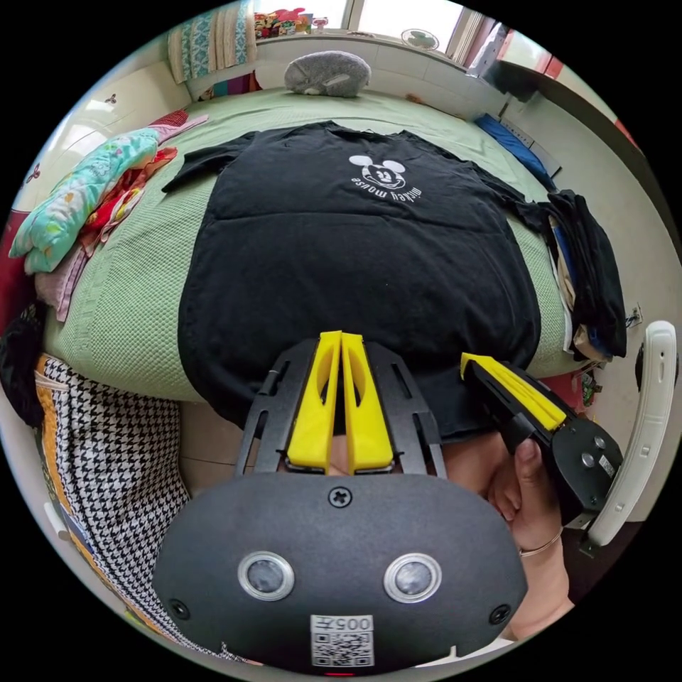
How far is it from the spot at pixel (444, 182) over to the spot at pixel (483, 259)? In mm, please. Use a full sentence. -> The estimated distance from the spot at pixel (483, 259) to the spot at pixel (444, 182) is 197 mm.
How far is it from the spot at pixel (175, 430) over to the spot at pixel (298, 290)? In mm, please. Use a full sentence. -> The estimated distance from the spot at pixel (298, 290) to the spot at pixel (175, 430) is 667 mm.
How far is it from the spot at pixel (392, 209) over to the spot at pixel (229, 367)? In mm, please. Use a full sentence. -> The estimated distance from the spot at pixel (229, 367) to the spot at pixel (392, 209) is 315 mm.
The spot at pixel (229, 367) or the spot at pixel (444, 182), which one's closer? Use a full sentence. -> From the camera's viewpoint, the closer of the spot at pixel (444, 182) and the spot at pixel (229, 367) is the spot at pixel (229, 367).
